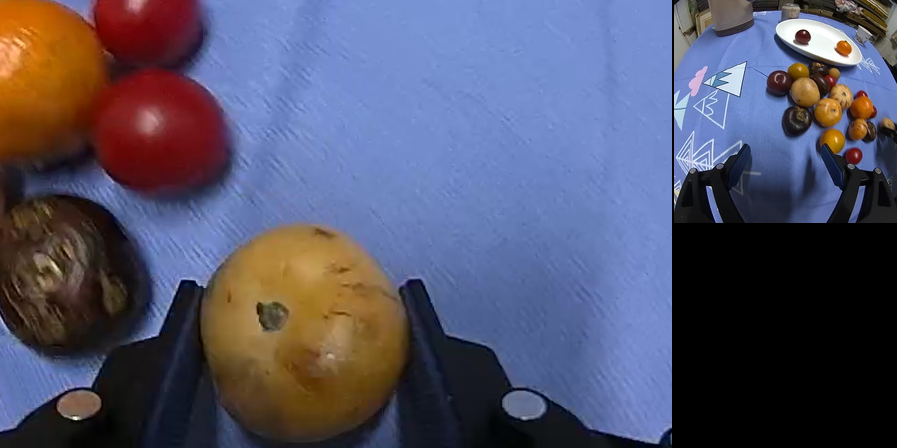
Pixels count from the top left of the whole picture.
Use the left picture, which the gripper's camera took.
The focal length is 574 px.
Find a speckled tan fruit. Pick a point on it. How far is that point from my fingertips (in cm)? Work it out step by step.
Where the fingertips would meet: at (303, 314), depth ≈ 12.9 cm
Speckled tan fruit: at (305, 334), depth ≈ 9.7 cm
Forward = object depth − fingertip depth = 9.7 − 12.9 = -3.2 cm
Right of the fingertips ≈ 0.0 cm
Down from the fingertips ≈ -0.5 cm
Distance = √(forward² + right² + down²) = √((-3.2)² + 0.0² + (-0.5)²) = 3.2 cm
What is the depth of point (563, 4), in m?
0.15
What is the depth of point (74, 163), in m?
0.15
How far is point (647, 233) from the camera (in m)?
0.12
